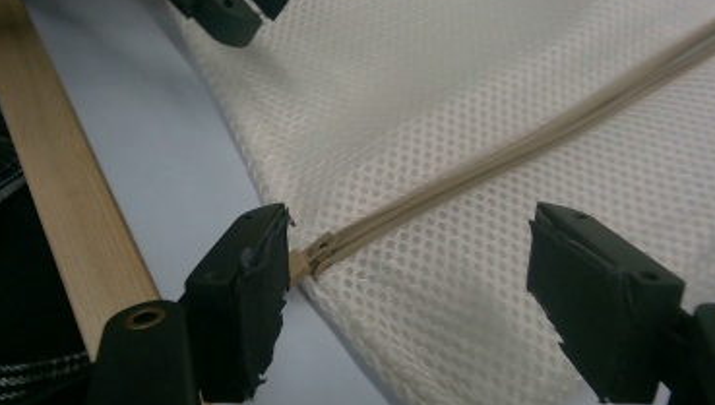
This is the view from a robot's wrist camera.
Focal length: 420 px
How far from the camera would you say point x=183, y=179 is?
Maybe 16.4 cm.
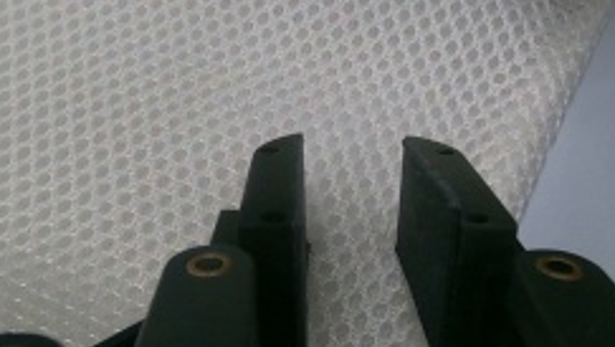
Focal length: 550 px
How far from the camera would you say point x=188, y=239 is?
Maybe 10.1 cm.
